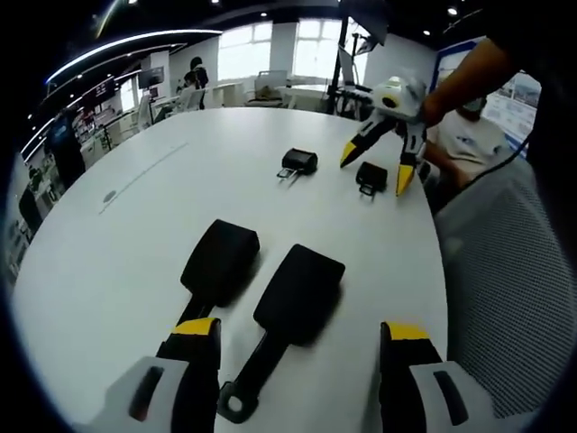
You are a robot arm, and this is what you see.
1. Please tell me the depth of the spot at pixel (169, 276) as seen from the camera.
The spot at pixel (169, 276) sits about 16.3 cm away.
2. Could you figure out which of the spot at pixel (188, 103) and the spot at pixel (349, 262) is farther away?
The more distant is the spot at pixel (188, 103).
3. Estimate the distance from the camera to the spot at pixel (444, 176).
Roughly 65.4 cm from the viewpoint.
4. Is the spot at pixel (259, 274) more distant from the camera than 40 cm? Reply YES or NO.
NO
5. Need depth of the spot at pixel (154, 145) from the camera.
The spot at pixel (154, 145) sits about 42.8 cm away.
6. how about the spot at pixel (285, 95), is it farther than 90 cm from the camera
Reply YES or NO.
YES
